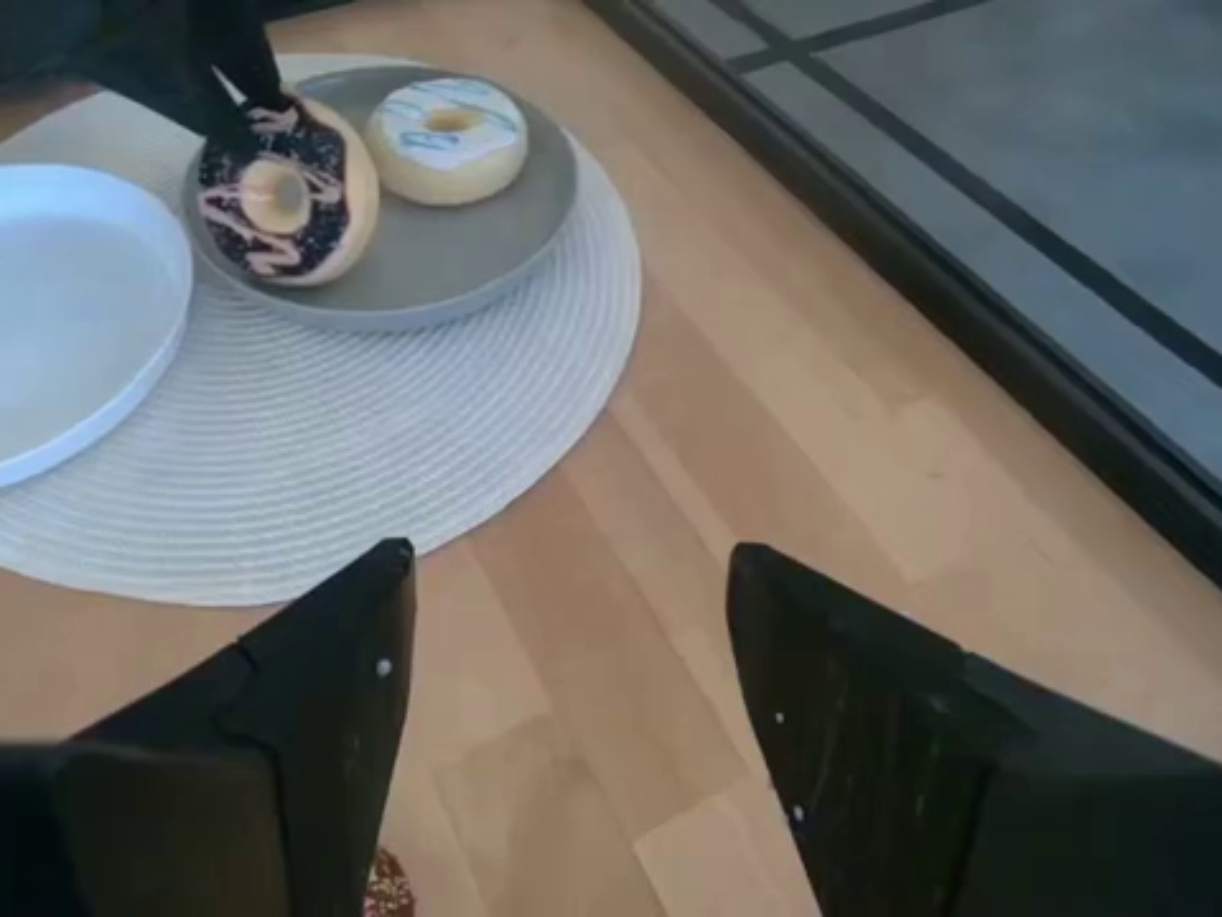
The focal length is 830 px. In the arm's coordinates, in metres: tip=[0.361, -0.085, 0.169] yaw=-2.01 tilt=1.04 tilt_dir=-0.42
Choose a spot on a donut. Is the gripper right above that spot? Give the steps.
Donut: at (446, 131)
Where the gripper would land: (549, 888)
Gap right in the picture ≈ -0.042 m
Gap up in the picture ≈ 0.331 m
Picture right, in the arm's axes = (cos(yaw), sin(yaw)) = (cos(-2.01), sin(-2.01)) = (-0.425, -0.905)
Picture up, in the arm's axes = (-sin(yaw), cos(yaw)) = (0.905, -0.425)
Move = gap right × picture right + gap up × picture up = -0.042 × (-0.425, -0.905) + 0.331 × (0.905, -0.425) = (0.317, -0.103) m
New position = tip + move = (0.361, -0.085) + (0.317, -0.103) = (0.678, -0.188) m
Length of the move = √(0.317² + (-0.103)²) = 0.333 m
Lined up (within 0.02 m)? 0.333 ≥ 0.02, so no
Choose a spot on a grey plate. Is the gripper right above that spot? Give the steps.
Grey plate: at (446, 258)
Where the gripper would land: (549, 888)
Gap right in the picture ≈ -0.042 m
Gap up in the picture ≈ 0.268 m
Picture right, in the arm's axes = (cos(yaw), sin(yaw)) = (cos(-2.01), sin(-2.01)) = (-0.425, -0.905)
Picture up, in the arm's axes = (-sin(yaw), cos(yaw)) = (0.905, -0.425)
Move = gap right × picture right + gap up × picture up = -0.042 × (-0.425, -0.905) + 0.268 × (0.905, -0.425) = (0.260, -0.076) m
New position = tip + move = (0.361, -0.085) + (0.260, -0.076) = (0.621, -0.161) m
Length of the move = √(0.260² + (-0.076)²) = 0.271 m
Lined up (within 0.02 m)? 0.271 ≥ 0.02, so no
